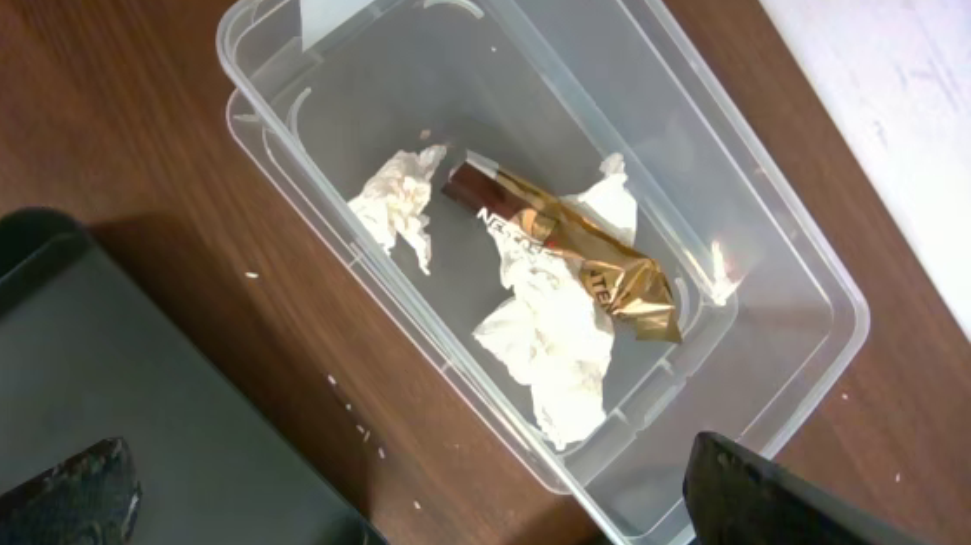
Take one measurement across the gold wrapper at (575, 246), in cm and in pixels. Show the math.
Real size ≈ 15.4 cm
Edge pixels: (466, 164), (676, 321)
Size in the image = sqrt((676 - 466)^2 + (321 - 164)^2) = 262 px
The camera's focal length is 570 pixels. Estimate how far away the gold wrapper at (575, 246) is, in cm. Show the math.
Depth = focal length * real size / size in the image = 570 * 15.4 / 262 = 33.5 cm
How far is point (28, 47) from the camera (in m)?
0.31
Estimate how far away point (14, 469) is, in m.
0.29
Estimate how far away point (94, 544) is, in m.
0.08
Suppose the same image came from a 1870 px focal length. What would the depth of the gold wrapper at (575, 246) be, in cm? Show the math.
Depth = focal length * real size / size in the image = 1870 * 15.4 / 262 = 109.9 cm
